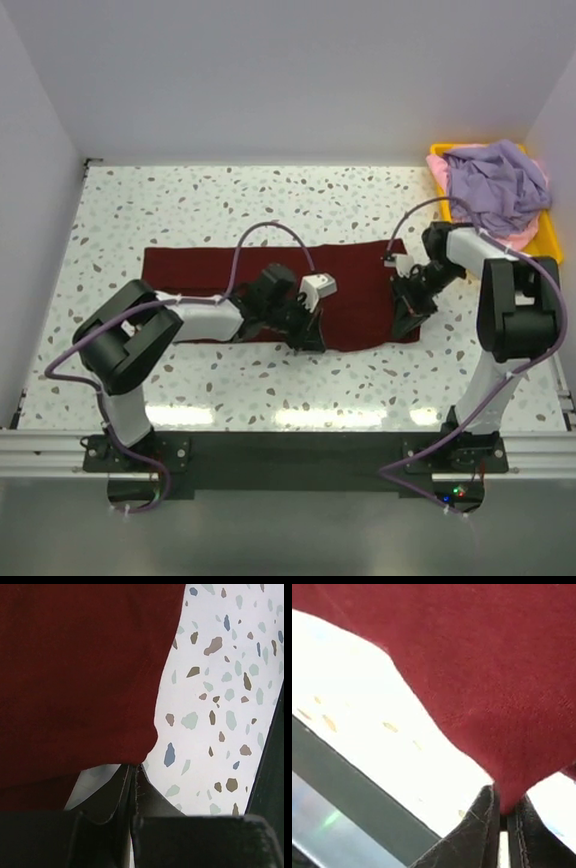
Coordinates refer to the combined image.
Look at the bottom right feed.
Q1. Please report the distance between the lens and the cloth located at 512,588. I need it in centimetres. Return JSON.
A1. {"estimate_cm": 11.3}

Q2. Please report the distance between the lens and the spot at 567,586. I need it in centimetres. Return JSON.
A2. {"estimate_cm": 9.9}

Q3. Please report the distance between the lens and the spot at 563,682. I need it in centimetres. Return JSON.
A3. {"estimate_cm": 11.2}

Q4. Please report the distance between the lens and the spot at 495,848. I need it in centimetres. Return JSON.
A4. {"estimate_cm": 9.3}

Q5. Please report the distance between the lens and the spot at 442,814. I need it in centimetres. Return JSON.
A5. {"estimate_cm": 29.7}

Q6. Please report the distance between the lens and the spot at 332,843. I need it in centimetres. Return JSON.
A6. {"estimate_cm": 59.6}

